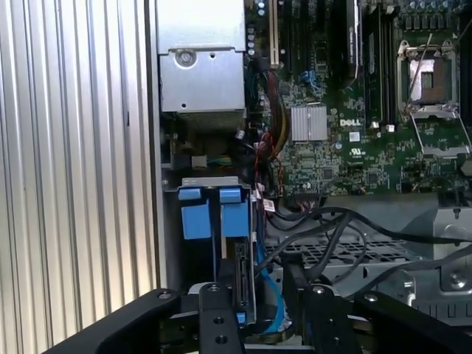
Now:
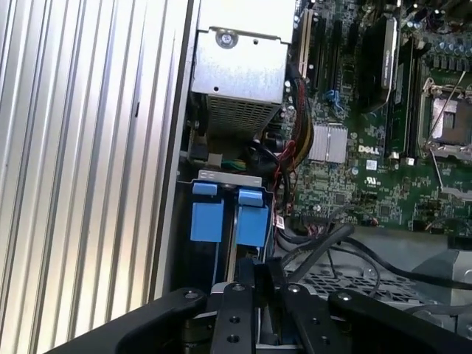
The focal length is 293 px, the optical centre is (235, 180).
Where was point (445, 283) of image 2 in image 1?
[427, 240]
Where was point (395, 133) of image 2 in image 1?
[373, 103]
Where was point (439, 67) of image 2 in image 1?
[412, 28]
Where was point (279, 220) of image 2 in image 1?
[269, 204]
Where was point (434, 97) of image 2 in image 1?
[410, 60]
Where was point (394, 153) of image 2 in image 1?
[373, 123]
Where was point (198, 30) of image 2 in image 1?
[158, 54]
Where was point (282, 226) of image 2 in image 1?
[273, 209]
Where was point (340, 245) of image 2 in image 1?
[334, 216]
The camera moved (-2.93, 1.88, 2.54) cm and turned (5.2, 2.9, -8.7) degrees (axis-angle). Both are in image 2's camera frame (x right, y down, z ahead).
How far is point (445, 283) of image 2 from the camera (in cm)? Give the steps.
Match in image 1: (427, 240)
Lens distortion: small
Without the rotation = (427, 240) rotated by (-5.2, -2.9, 8.7) degrees = (398, 293)
Shift in x = 398 − 445 = -47 px
Pixels from centre = 398 − 235 = 163 px
Depth = (focal length × move right − pixels from centre × move ahead) ÷ shift = (293 × (-2.93) − 163 × 2.54) ÷ (-47) = (-858.49 − 414.02) ÷ (-47) = -1272.51 ÷ (-47) = 27.1 cm
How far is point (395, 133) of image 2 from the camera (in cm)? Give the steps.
Match in image 1: (373, 103)
Lens distortion: small
Without the rotation = (373, 103) rotated by (-5.2, -2.9, 8.7) degrees = (361, 152)
Shift in x = 361 − 395 = -34 px
Pixels from centre = 361 − 235 = 126 px
Depth = (focal length × move right − pixels from centre × move ahead) ÷ shift = (293 × (-2.93) − 126 × 2.54) ÷ (-34) = (-858.49 − 320.04) ÷ (-34) = -1178.53 ÷ (-34) = 34.7 cm
